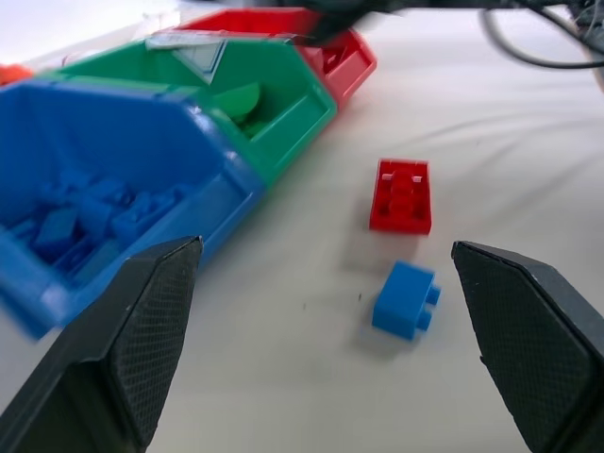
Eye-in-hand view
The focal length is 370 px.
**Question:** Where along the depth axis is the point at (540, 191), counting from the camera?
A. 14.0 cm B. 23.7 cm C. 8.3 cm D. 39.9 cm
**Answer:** B

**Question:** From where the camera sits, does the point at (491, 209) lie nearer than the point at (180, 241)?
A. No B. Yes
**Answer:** A

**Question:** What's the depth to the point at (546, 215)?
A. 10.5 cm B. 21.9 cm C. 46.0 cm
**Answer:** B

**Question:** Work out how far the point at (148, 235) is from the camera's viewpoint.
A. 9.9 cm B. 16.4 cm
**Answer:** B

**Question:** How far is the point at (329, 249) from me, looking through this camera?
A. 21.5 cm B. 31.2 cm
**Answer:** A

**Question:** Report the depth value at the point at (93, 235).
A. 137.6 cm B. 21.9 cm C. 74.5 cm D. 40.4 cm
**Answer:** B

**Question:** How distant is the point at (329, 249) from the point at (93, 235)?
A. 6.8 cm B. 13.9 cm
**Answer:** B

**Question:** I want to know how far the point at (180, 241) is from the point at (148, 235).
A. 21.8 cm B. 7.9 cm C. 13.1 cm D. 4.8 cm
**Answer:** B

